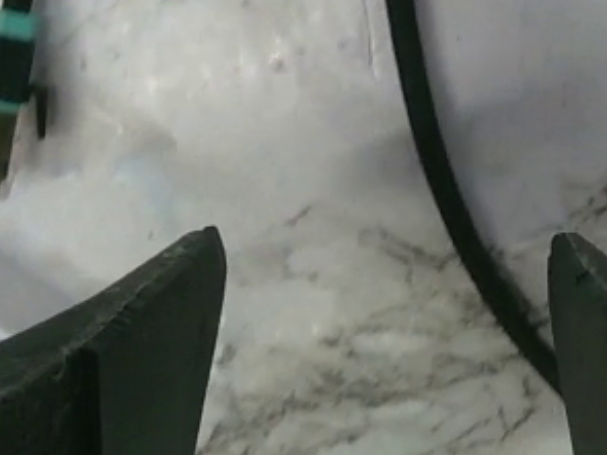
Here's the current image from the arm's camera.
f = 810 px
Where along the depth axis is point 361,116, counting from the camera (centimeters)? about 18.0cm
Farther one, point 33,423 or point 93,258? point 93,258
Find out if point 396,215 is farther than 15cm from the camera yes
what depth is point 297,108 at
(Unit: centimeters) about 18.5cm
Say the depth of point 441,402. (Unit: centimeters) about 19.7cm
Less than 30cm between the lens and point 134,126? yes
